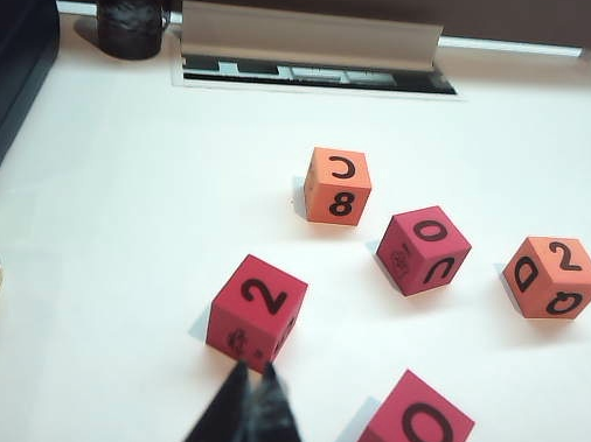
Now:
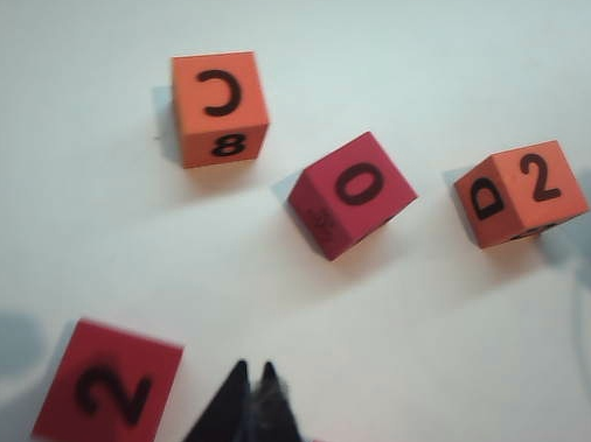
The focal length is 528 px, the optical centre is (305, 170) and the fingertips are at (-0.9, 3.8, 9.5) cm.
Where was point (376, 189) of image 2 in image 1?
[442, 235]
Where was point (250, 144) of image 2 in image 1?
[355, 207]
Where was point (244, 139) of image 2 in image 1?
[353, 200]
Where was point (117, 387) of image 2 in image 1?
[266, 292]
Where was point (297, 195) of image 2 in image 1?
[384, 244]
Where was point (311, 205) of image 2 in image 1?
[394, 246]
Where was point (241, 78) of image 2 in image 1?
[356, 163]
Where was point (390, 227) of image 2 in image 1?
[452, 288]
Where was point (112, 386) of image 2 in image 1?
[263, 291]
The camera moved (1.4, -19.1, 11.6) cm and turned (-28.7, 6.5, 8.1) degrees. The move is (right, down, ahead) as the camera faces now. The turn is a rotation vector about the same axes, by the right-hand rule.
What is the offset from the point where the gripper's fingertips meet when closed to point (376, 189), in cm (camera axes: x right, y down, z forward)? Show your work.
Same point in image 1: (442, 235)
Lens distortion: small
Corrected for the turn = (442, 235) rotated by (28.7, -6.5, -8.1) degrees = (375, -55)
Disparity in y = -55 − 189 = -244 px
Pixels from centre = -55 − 170 = -225 px
Depth = (focal length × move down − pixels from centre × move ahead) / disparity = (528 × (-19.1) − (-225) × 11.6) / (-244) = (-10084.8 − (-2610)) / (-244) = -7474.8 / (-244) = 30.6 cm
Right of the camera = (x − centre x) × depth / focal length = (376 − 305) × 30.6 / 528 = 4.1 cm
Down from the camera = (y − centre y) × depth / focal length = (189 − 170) × 30.6 / 528 = 1.1 cm
From the fingertips = (right, down, depth) − fingertips = (4.1, 1.1, 30.6) − (-0.9, 3.8, 9.5) = (5.0, -2.7, 21.1) cm
Would the fingertips close on that exact spot? no
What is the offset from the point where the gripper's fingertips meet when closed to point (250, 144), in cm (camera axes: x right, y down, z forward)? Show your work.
Same point in image 1: (355, 207)
Lens distortion: small
Corrected for the turn = (355, 207) rotated by (28.7, -6.5, -8.1) degrees = (281, -76)
Disparity in y = -76 − 144 = -220 px
Pixels from centre = -76 − 170 = -246 px
Depth = (focal length × move down − pixels from centre × move ahead) / disparity = (528 × (-19.1) − (-246) × 11.6) / (-220) = (-10084.8 − (-2853.6)) / (-220) = -7231.2 / (-220) = 32.9 cm
Right of the camera = (x − centre x) × depth / focal length = (250 − 305) × 32.9 / 528 = -3.4 cm
Down from the camera = (y − centre y) × depth / focal length = (144 − 170) × 32.9 / 528 = -1.6 cm
From the fingertips = (right, down, depth) − fingertips = (-3.4, -1.6, 32.9) − (-0.9, 3.8, 9.5) = (-2.5, -5.4, 23.4) cm
Would the fingertips close on that exact spot? no
